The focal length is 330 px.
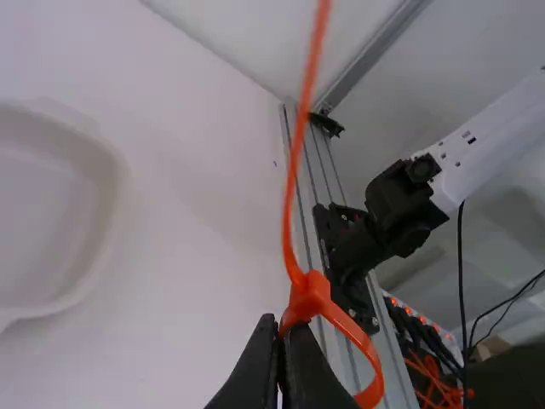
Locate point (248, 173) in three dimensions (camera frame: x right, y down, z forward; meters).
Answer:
(-0.051, -0.055, 0.537)

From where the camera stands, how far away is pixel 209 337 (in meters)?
0.309

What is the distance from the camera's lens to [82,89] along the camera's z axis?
1.358 feet

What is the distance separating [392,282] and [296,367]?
146.5 centimetres

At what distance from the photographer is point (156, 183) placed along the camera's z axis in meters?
0.392

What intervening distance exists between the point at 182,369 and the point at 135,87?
0.406 metres

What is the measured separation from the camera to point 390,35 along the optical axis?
742 mm

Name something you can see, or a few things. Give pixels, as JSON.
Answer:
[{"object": "strap", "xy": [289, 202]}]

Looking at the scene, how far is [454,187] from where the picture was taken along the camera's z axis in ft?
1.134

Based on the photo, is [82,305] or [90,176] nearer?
[82,305]

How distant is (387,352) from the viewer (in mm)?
402

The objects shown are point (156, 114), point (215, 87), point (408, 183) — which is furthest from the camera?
point (215, 87)

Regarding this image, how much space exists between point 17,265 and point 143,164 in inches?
7.23

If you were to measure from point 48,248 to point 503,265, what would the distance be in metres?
1.455

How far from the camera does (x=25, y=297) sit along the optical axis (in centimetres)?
23.4

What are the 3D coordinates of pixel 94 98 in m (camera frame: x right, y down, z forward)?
(-0.235, -0.138, 0.417)

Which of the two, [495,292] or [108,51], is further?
[495,292]

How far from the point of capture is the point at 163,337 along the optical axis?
11.08 inches
